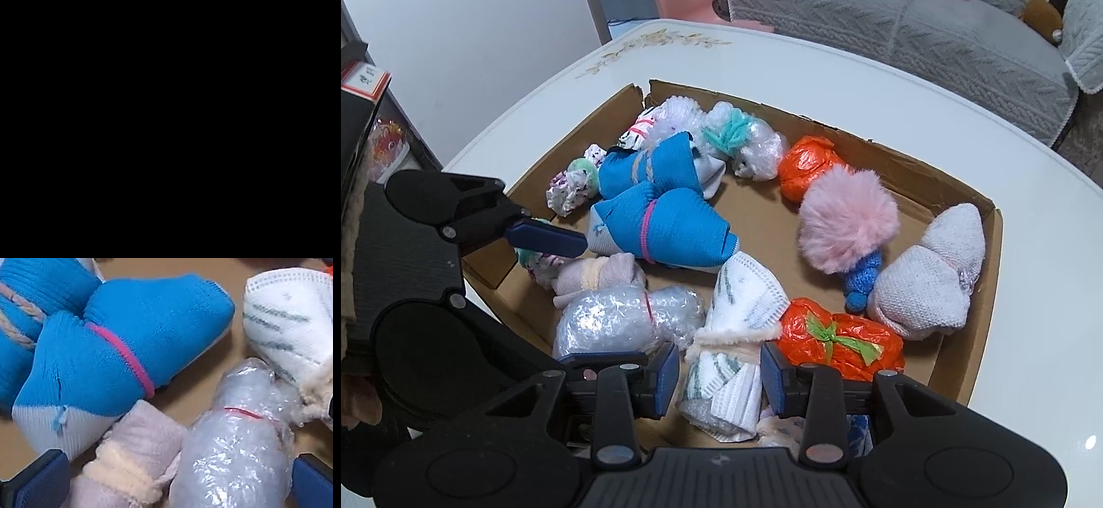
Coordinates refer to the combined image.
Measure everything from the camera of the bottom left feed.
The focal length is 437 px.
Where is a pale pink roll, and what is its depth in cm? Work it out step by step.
Position in the image: (121, 479)
Endpoints: (84, 466), (159, 500)
Apparent size = √((159 − 84)² + (500 − 466)²) = 82 px
Real size ≈ 3.2 cm
Depth = focal length × real size ÷ apparent size = 437 × 3.2 ÷ 82 = 17.1 cm
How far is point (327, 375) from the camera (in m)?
0.165
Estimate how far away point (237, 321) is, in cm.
22.1
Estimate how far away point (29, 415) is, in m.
0.164
